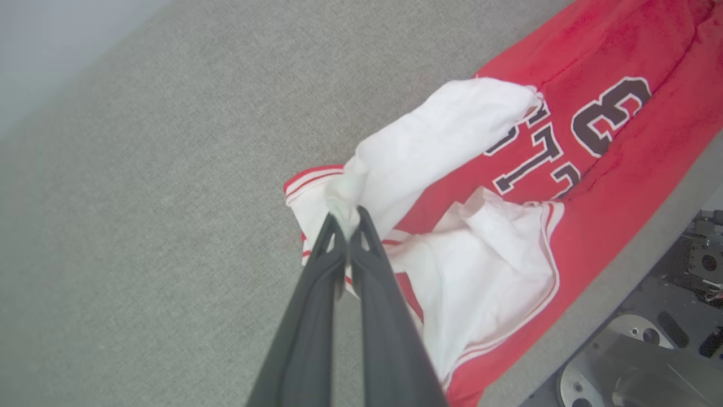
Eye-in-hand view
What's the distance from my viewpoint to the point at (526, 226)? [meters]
approximately 0.187m
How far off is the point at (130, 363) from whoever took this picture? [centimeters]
approximately 20.4cm
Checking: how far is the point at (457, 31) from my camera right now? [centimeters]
approximately 24.1cm
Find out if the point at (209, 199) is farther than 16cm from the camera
yes
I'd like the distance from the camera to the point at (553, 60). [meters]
approximately 0.227m
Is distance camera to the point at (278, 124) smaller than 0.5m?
yes
